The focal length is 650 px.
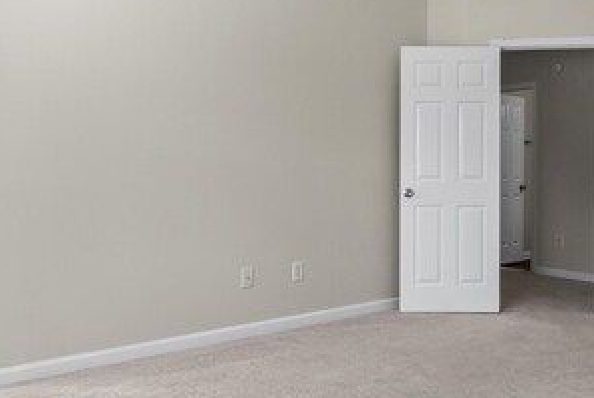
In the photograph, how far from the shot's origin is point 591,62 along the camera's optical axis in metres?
6.19

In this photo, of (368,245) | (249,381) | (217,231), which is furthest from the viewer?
(368,245)

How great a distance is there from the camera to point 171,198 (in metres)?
3.77

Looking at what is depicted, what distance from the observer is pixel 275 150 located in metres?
4.22

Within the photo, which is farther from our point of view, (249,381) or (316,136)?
(316,136)

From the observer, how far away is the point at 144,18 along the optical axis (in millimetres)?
3634

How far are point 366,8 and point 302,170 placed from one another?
4.36 feet

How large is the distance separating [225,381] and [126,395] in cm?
48

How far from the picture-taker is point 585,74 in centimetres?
626

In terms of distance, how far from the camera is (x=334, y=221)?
457cm

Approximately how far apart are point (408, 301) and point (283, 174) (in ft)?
4.60

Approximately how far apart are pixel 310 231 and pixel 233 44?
1.34 meters

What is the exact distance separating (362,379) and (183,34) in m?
2.16

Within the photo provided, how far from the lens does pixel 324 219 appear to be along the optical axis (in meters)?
4.51

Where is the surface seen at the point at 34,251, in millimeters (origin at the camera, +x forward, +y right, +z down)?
(3335, -1295, 260)

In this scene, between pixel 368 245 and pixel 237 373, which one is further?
pixel 368 245

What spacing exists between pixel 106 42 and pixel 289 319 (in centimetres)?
206

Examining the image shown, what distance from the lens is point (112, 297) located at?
11.7ft

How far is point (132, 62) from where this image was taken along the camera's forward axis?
360cm

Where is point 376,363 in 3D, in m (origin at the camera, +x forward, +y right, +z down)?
(3.56, 0.44, 0.90)

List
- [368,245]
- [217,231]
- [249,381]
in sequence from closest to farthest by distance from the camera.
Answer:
[249,381] < [217,231] < [368,245]

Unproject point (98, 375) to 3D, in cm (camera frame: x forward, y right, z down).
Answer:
(341, -100, 90)
